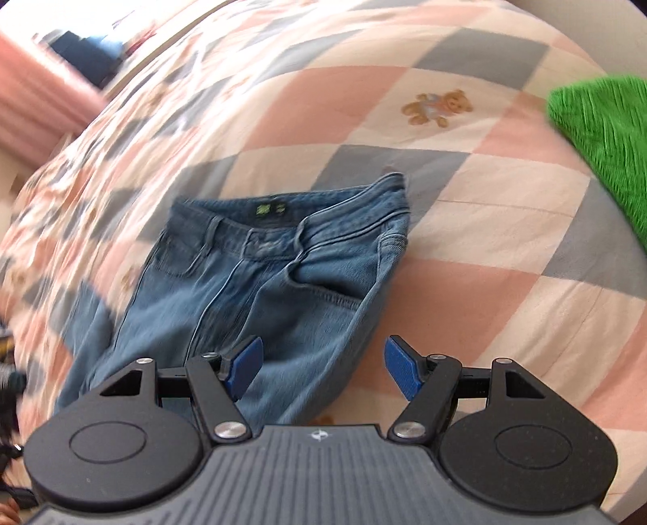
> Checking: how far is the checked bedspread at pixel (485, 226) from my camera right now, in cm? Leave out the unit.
24.6
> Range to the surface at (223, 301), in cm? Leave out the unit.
28.4
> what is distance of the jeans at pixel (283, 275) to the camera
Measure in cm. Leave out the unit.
26.8
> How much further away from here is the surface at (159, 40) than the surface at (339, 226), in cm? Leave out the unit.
91.1
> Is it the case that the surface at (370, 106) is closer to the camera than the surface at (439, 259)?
No.
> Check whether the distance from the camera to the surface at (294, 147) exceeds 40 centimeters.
No.
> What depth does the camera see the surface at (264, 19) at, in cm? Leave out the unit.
55.8
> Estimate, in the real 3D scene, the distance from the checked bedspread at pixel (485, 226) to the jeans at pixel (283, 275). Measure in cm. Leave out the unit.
19.0
